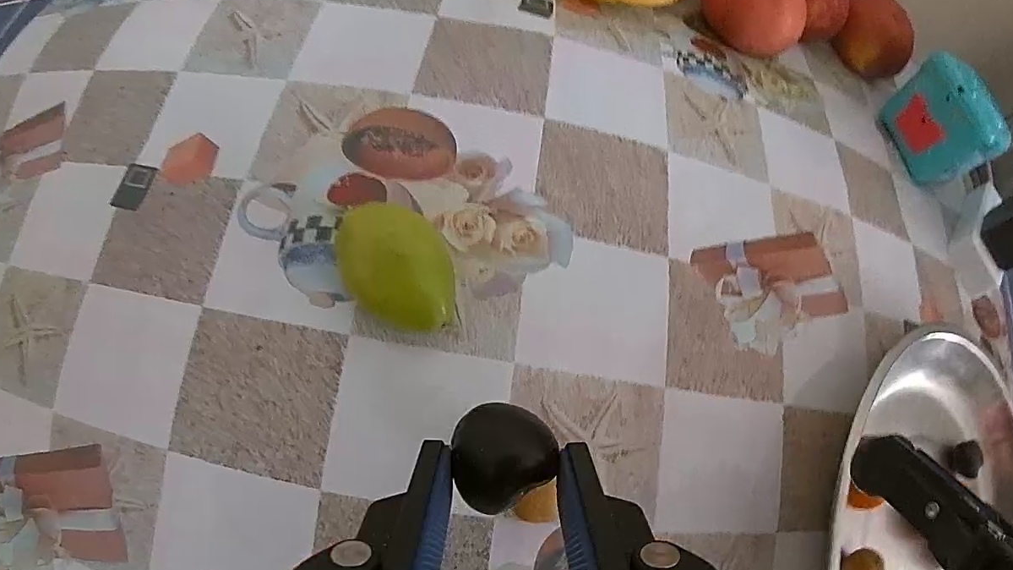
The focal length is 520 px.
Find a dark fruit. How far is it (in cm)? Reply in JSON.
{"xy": [505, 450], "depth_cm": 11.3}
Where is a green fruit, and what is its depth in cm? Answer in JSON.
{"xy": [393, 255], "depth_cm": 17.5}
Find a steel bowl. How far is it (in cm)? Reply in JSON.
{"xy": [937, 393], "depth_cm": 23.5}
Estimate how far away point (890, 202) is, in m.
0.277
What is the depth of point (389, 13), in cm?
24.9
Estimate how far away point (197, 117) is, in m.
0.215
